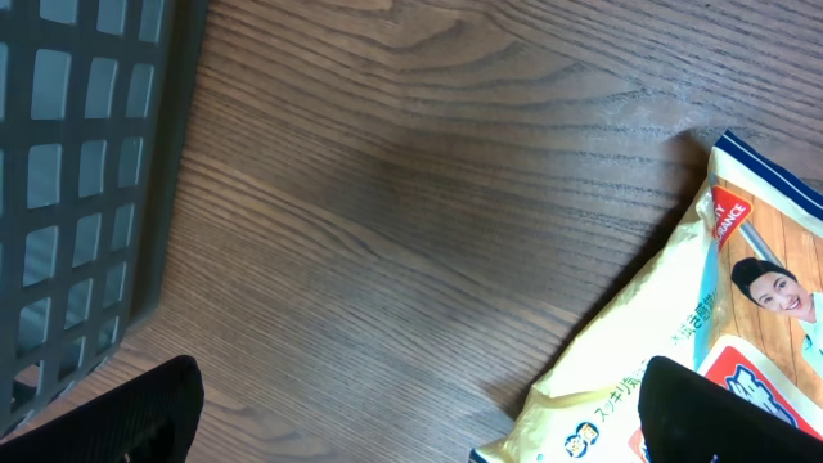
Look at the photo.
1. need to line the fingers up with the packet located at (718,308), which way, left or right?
Right.
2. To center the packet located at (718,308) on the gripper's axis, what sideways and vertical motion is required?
Right 13.9 centimetres, down 4.1 centimetres.
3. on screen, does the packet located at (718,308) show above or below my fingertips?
Above.
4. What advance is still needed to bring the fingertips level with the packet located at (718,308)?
8.3 centimetres.
